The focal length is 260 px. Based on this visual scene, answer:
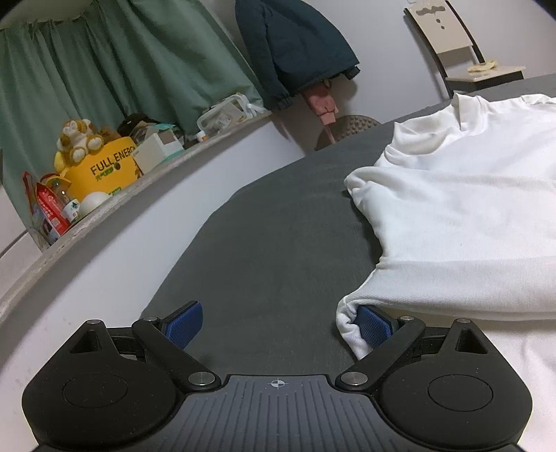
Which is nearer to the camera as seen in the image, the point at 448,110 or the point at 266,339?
the point at 266,339

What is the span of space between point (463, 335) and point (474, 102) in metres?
0.37

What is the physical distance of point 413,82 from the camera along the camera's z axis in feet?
4.06

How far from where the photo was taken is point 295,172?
0.49 meters

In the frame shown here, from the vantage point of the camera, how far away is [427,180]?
21.3cm

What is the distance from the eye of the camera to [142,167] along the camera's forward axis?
83.0 cm

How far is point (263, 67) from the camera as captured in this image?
100.6 cm

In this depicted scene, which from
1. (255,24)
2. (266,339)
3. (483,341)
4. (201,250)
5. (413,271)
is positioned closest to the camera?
(483,341)

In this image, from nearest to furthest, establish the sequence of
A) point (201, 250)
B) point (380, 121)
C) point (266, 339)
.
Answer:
point (266, 339), point (201, 250), point (380, 121)

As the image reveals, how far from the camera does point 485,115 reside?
265 millimetres

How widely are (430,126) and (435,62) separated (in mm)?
1399

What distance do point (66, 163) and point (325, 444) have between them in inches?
40.41

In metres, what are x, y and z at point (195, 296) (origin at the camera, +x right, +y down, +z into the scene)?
(-0.098, 0.062, 0.291)

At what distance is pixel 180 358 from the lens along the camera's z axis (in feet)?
0.24

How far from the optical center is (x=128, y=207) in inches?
14.49

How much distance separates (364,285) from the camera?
143 mm

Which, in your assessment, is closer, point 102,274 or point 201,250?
point 102,274

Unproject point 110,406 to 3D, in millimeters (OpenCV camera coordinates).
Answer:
(-41, 40, 45)

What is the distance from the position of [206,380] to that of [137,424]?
24mm

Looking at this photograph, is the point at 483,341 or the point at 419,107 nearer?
the point at 483,341

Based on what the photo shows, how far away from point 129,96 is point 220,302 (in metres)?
1.42

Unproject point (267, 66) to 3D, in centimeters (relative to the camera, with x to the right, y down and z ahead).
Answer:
(-5.3, -80.3, 100.2)

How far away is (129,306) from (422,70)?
1805mm
